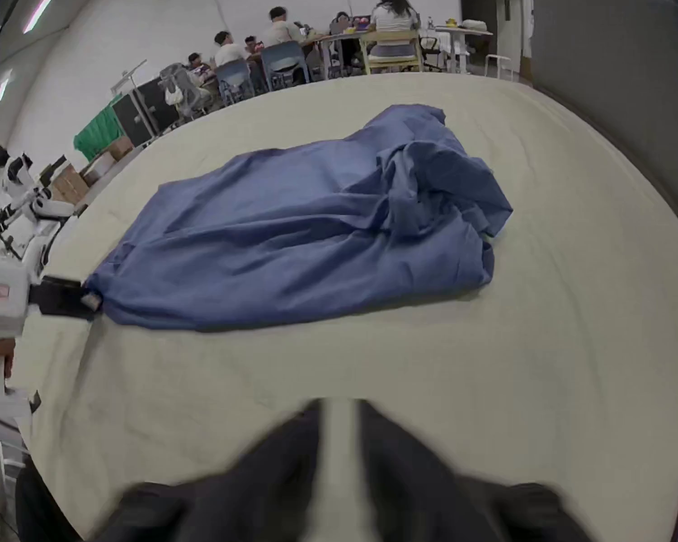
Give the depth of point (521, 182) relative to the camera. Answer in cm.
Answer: 27.4cm
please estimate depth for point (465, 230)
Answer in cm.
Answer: 19.5cm
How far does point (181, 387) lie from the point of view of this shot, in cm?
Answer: 18.3cm
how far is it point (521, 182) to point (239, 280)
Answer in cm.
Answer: 36.2cm
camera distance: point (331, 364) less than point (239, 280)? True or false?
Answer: True
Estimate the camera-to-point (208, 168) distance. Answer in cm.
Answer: 48.4cm
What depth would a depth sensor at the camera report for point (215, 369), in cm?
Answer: 19.0cm
